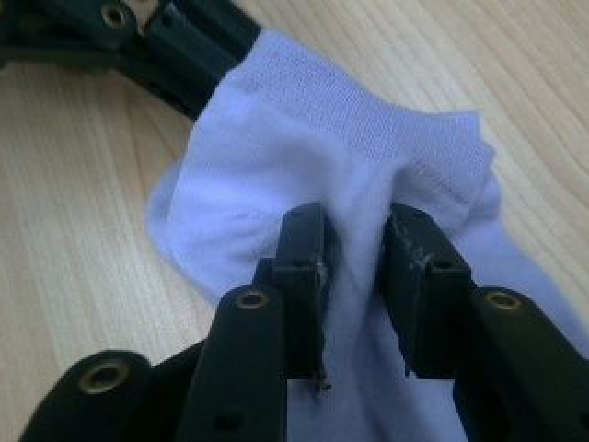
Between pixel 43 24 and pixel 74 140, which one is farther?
pixel 74 140

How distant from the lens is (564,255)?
111 mm

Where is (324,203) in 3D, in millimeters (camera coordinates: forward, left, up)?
(93, -7, 4)

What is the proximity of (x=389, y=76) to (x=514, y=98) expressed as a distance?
0.136ft

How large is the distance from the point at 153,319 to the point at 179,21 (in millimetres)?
78

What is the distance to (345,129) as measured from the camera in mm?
88

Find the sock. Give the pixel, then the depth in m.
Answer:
(321, 139), 0.088 m

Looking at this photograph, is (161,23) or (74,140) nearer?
(161,23)

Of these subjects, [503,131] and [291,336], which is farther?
[503,131]

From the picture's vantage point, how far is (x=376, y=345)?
0.09 m

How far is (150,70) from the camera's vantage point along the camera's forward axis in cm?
9.9

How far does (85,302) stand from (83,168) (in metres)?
0.04

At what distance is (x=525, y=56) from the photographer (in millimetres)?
132

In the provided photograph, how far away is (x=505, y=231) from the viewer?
0.358ft

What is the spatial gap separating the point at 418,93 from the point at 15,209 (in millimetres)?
134

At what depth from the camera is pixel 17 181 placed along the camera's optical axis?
0.434 feet

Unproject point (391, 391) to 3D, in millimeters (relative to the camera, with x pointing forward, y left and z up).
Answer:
(92, -23, -40)

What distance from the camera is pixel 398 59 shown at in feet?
0.44
